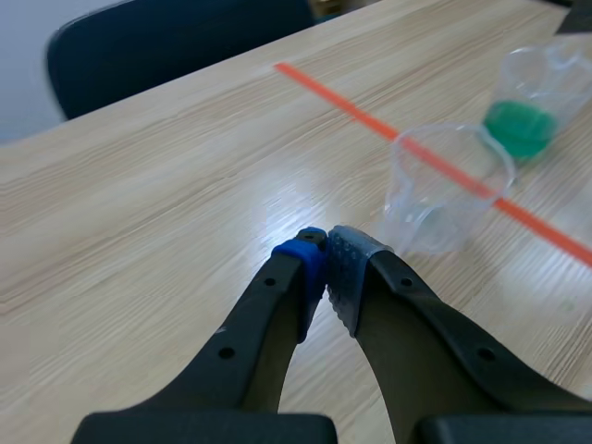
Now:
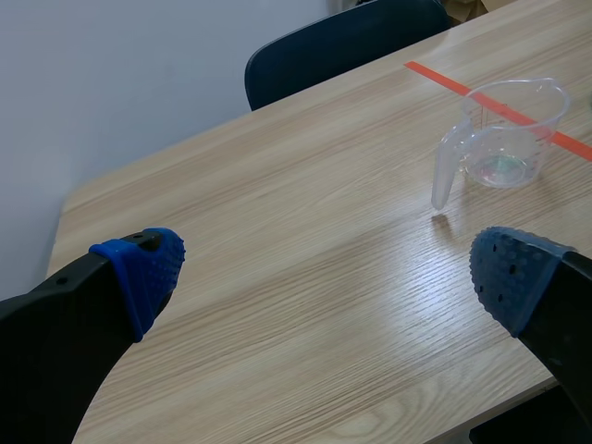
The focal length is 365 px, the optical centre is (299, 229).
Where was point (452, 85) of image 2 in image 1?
[338, 101]
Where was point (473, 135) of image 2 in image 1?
[419, 207]
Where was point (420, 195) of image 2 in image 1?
hidden
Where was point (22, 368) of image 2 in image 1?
on the gripper
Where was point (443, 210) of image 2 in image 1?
hidden
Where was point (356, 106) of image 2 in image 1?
[224, 124]
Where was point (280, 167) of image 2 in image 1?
[127, 226]
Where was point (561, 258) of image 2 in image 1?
on the gripper
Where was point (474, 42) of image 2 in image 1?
[348, 45]
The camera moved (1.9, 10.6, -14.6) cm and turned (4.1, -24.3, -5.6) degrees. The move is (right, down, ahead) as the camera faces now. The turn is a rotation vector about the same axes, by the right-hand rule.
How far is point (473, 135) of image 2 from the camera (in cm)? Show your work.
Match in image 1: (419, 207)
Lens distortion: small
Corrected for the turn = (419, 207) rotated by (-4.1, 24.3, 5.6) degrees = (634, 255)
Disparity in x = 634 - 473 = 161 px
Pixels from centre = 634 - 299 = 335 px
Depth = (focal length * move right - pixels from centre * move ahead) / disparity = (365 * 1.9 - 335 * (-14.6)) / 161 = (693.5 - (-4891)) / 161 = 5584.5 / 161 = 34.7 cm
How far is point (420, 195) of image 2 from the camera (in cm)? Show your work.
Match in image 1: hidden, so can't triangulate
Estimated depth: about 42.9 cm
